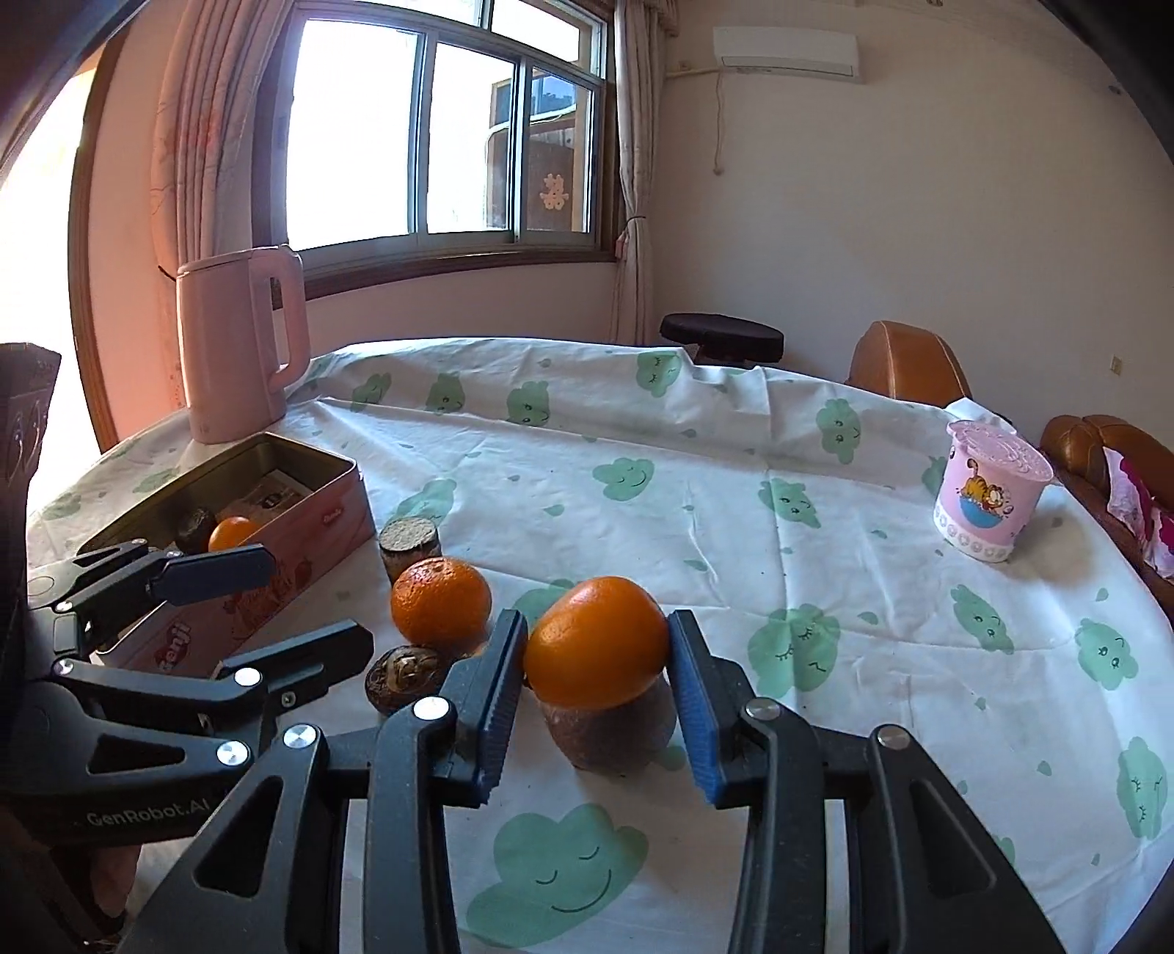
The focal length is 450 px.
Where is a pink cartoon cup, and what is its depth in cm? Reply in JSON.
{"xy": [976, 494], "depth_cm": 24.4}
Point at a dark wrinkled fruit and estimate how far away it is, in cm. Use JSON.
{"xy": [409, 674], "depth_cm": 15.4}
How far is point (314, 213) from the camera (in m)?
0.945
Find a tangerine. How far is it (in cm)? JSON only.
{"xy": [596, 647], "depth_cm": 10.3}
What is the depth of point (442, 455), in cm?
35.7
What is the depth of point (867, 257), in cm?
171.3
